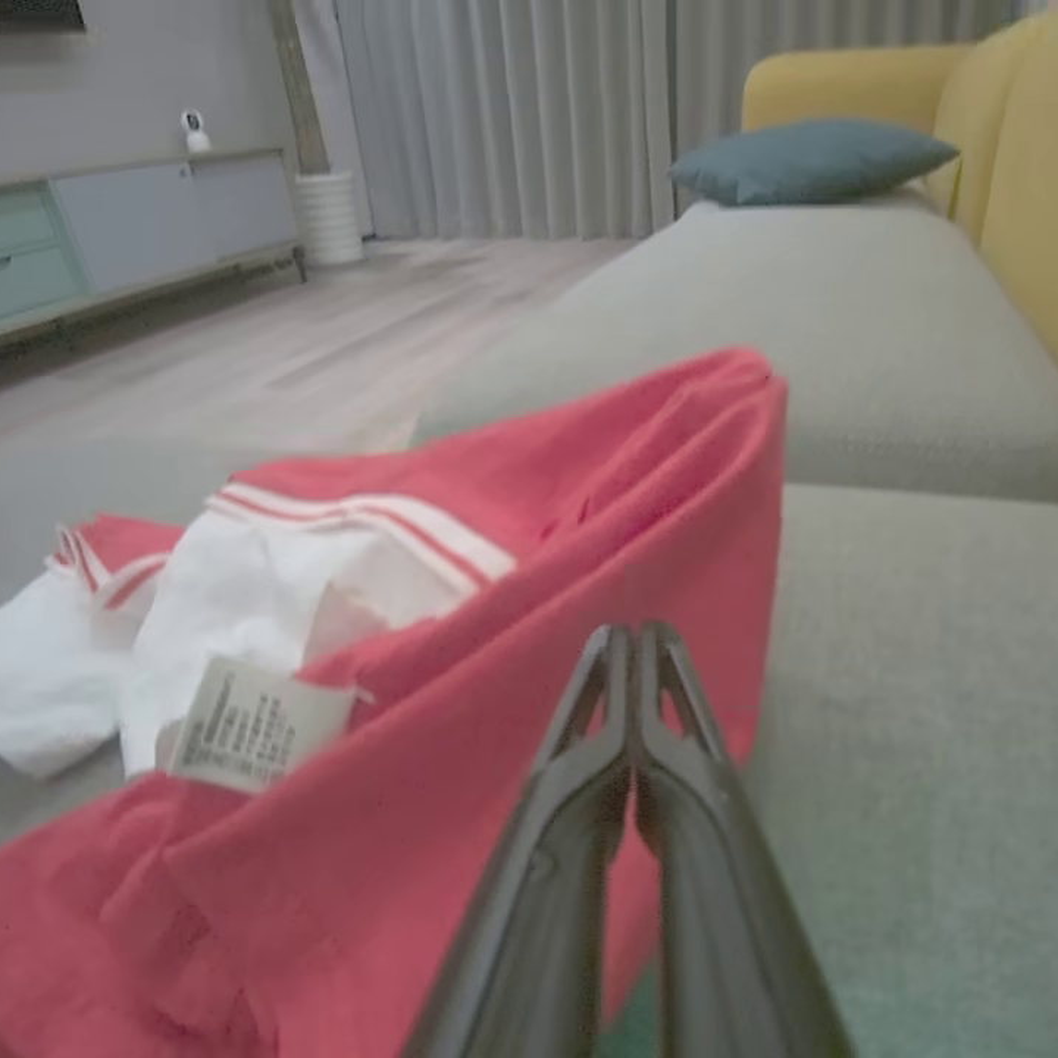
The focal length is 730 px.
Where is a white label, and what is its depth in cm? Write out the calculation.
Position in the image: (262, 722)
Endpoints: (188, 713), (320, 748)
Size in pixels = √((320 − 188)² + (748 − 713)²) = 137 px
True size ≈ 2.7 cm
Distance from the camera = focal length × true size / size in pixels = 730 × 2.7 / 137 = 14.4 cm
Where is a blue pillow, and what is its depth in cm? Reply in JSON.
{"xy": [830, 159], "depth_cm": 142.4}
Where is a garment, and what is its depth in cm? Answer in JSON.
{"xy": [209, 920], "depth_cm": 13.9}
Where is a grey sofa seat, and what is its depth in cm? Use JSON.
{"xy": [935, 409], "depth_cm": 52.0}
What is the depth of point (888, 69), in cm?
222.3
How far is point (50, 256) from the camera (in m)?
1.963
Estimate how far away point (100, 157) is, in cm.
239.5
